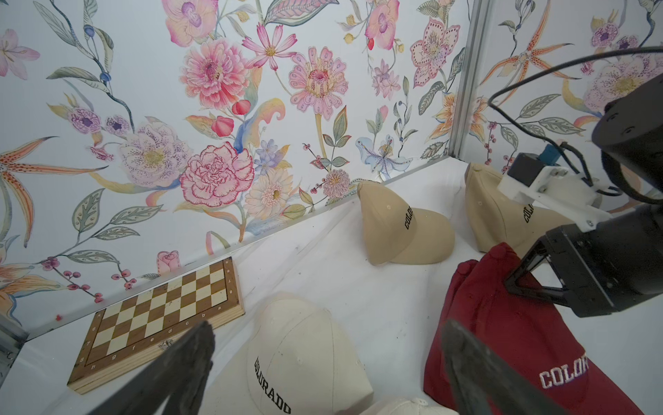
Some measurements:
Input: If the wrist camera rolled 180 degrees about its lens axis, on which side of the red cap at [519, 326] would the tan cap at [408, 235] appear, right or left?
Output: Right.
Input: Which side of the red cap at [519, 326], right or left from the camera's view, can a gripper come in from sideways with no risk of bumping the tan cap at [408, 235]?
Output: Right.
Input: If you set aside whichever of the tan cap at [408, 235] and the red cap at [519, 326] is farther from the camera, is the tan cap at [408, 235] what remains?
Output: No.
